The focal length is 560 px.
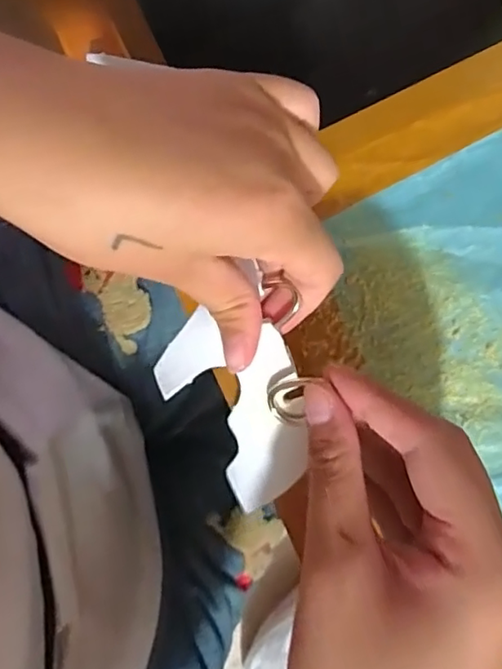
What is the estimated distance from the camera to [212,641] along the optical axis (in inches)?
18.09

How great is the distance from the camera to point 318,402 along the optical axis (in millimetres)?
208

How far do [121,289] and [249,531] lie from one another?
7.77 inches

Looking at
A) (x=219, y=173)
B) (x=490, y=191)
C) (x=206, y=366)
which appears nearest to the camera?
(x=219, y=173)

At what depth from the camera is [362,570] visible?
0.188 metres

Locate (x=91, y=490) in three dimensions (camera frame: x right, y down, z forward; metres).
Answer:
(-0.088, 0.081, 0.355)

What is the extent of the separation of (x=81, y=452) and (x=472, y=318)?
0.754ft

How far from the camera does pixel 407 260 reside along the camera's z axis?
0.269 meters

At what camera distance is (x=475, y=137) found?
0.867 feet

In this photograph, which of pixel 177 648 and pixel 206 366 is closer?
pixel 206 366

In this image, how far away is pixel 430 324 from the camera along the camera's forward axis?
26.6 centimetres

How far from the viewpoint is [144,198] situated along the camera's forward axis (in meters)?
0.158

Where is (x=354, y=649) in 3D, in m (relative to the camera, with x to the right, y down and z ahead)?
(0.031, 0.086, 0.185)

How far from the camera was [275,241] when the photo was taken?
174mm

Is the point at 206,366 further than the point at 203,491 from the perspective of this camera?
No

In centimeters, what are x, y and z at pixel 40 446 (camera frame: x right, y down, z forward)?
(-10.9, 5.3, 32.9)

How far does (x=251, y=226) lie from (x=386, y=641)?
12.5 cm

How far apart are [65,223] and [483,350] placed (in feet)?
0.655

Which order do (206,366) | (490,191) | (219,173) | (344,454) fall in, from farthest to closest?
(490,191)
(206,366)
(344,454)
(219,173)

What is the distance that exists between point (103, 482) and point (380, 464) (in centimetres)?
18.9

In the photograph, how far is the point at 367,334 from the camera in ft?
0.891

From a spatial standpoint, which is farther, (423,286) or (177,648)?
(177,648)

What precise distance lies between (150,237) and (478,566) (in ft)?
0.445
